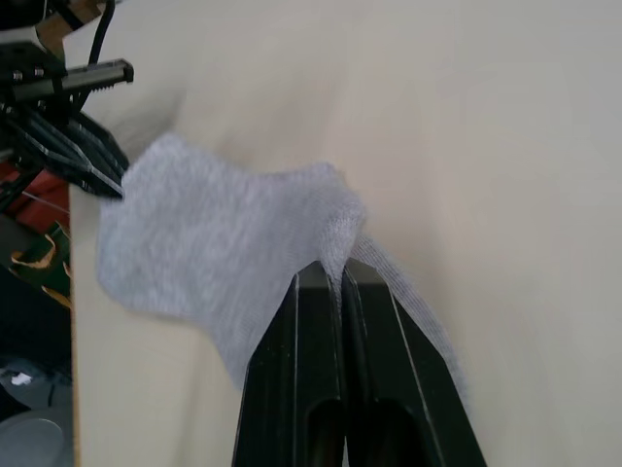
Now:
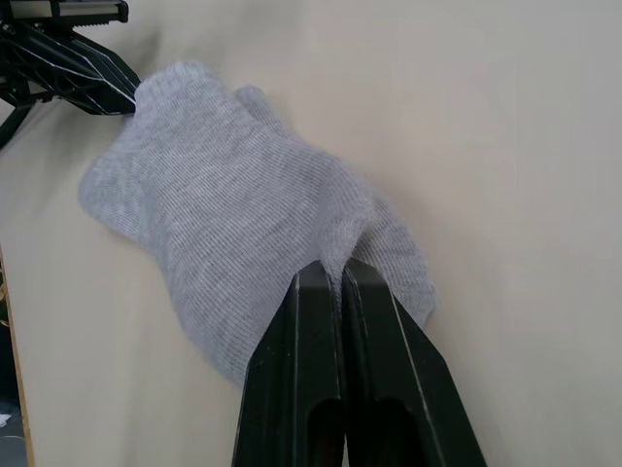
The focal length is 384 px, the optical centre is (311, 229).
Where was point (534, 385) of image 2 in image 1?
out of view
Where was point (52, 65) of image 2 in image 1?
moved
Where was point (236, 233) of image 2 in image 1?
hidden
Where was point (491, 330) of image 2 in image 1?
out of view
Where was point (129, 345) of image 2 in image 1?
[178, 385]
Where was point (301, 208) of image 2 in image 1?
hidden
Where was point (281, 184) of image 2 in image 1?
hidden
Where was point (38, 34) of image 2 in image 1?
moved
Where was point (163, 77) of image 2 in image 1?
moved
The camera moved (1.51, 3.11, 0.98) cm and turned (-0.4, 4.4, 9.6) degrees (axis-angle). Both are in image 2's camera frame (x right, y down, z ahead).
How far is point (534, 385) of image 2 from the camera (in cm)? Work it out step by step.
In image 1: out of view, so can't triangulate
Estimated depth ≈ 9.6 cm
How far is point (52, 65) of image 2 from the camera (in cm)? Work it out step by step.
In image 1: it moved, so can't triangulate
Estimated depth ≈ 17.7 cm
